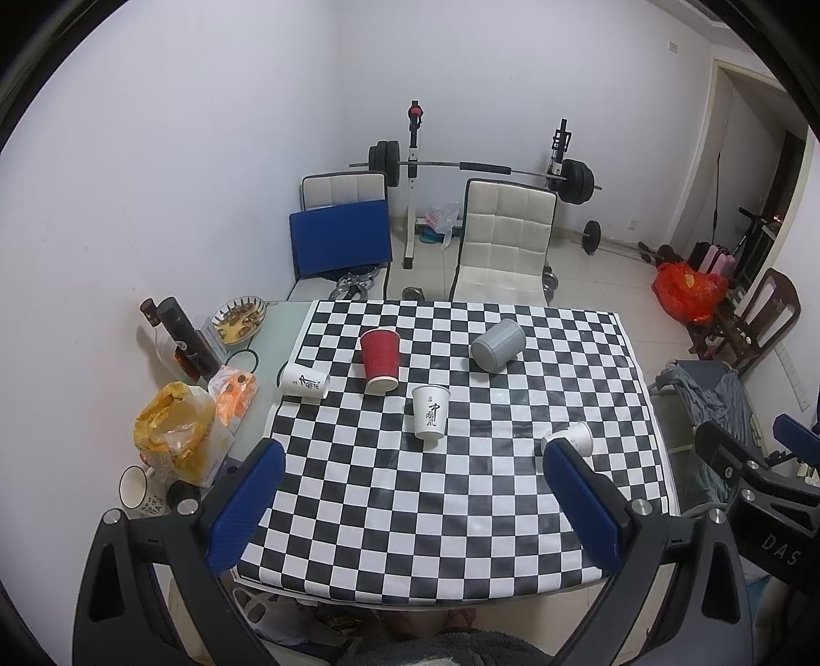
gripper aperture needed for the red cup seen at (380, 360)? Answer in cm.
7.6 cm
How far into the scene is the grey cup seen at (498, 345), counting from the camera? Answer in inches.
25.8 in
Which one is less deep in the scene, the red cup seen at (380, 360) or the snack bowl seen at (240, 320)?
the red cup
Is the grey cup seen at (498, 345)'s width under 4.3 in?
yes
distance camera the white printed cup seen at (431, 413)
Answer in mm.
573 mm
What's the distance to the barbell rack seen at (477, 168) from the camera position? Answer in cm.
179.9 cm
